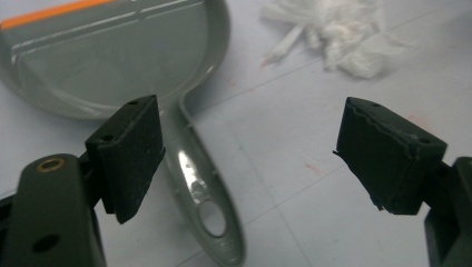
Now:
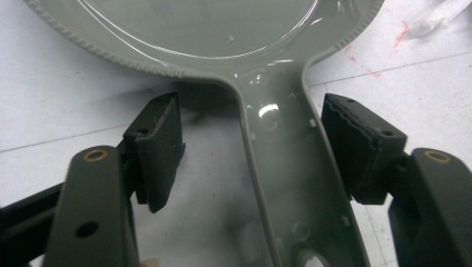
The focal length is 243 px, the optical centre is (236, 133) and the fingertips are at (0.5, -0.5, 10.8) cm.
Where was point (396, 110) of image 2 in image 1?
[267, 109]
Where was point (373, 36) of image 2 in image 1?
[245, 67]
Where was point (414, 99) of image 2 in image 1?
[278, 100]
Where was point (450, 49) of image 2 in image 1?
[297, 64]
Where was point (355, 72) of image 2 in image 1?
[236, 92]
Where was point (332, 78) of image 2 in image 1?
[221, 99]
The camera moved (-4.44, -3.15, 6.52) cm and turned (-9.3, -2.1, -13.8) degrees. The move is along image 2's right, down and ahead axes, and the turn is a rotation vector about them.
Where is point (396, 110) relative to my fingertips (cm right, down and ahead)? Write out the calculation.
In image 1: (267, 109)
Lens distortion: small
With the camera's turn undone = (267, 109) rotated by (9.3, 2.1, 13.8) degrees = (287, 78)
Disparity in x = 287 - 396 = -109 px
Pixels from centre = 287 - 236 = 51 px
Depth = (focal length * move right - pixels from centre * move ahead) / disparity = (243 * (-4.44) - 51 * 6.52) / (-109) = (-1078.92 - 332.52) / (-109) = -1411.44 / (-109) = 12.9 cm
Right of the camera = (x - centre x) * depth / focal length = (396 - 236) * 12.9 / 243 = 8.5 cm
Down from the camera = (y - centre y) * depth / focal length = (110 - 133) * 12.9 / 243 = -1.2 cm
Offset = (right, down, depth) - fingertips = (8.5, -1.2, 12.9) - (0.5, -0.5, 10.8) = (8.0, -0.7, 2.1) cm
Would the fingertips close on that exact spot? no
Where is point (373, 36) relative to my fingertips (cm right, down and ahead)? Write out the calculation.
In image 1: (245, 67)
Lens distortion: small
With the camera's turn undone = (245, 67) rotated by (9.3, 2.1, 13.8) degrees = (276, 28)
Disparity in x = 276 - 373 = -97 px
Pixels from centre = 276 - 236 = 40 px
Depth = (focal length * move right - pixels from centre * move ahead) / disparity = (243 * (-4.44) - 40 * 6.52) / (-97) = (-1078.92 - 260.8) / (-97) = -1339.72 / (-97) = 13.8 cm
Right of the camera: about 7.9 cm
Down from the camera: about -5.6 cm
Offset = (right, down, depth) - fingertips = (7.9, -5.6, 13.8) - (0.5, -0.5, 10.8) = (7.4, -5.1, 3.0) cm
Would the fingertips close on that exact spot? no
